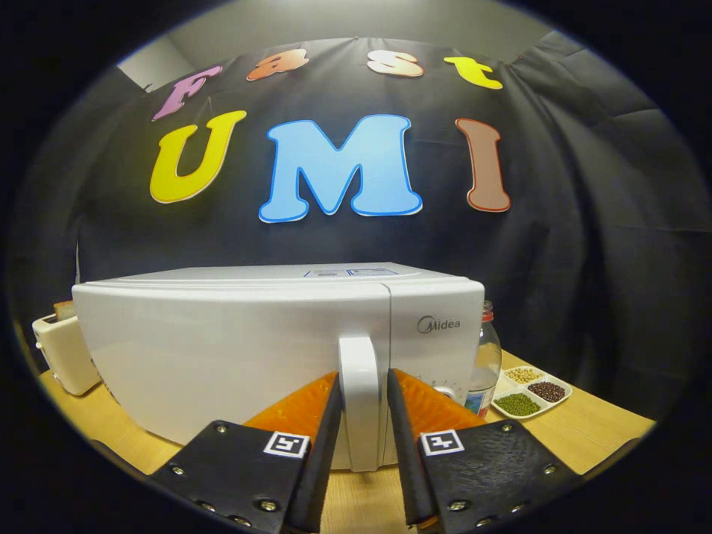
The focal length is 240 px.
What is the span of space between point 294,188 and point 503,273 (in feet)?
1.74

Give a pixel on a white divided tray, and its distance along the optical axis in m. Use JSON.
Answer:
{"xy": [533, 397], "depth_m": 0.248}

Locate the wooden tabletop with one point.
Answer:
(597, 435)

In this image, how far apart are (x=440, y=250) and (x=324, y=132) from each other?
0.41 metres

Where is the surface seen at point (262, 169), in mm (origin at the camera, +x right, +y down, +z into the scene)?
(-210, -251, 481)

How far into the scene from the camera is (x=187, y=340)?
138mm

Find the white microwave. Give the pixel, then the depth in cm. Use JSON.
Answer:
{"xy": [218, 355], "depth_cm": 14.0}

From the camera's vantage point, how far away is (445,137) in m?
0.50

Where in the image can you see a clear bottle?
[484, 367]

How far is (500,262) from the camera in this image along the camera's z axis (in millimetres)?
518

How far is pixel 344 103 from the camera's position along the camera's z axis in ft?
1.62

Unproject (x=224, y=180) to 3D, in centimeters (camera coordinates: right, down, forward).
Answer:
(-30.7, -23.2, 47.9)

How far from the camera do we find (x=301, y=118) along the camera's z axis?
0.49 meters

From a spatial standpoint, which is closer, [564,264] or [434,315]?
[434,315]

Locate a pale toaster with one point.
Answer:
[63, 351]

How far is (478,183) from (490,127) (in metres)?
0.24

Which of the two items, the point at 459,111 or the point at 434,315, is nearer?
the point at 434,315

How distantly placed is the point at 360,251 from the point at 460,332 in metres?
0.35

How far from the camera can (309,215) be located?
482mm

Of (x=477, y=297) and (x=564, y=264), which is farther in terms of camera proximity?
(x=564, y=264)

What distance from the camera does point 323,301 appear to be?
143 mm

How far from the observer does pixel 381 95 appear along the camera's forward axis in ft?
1.64
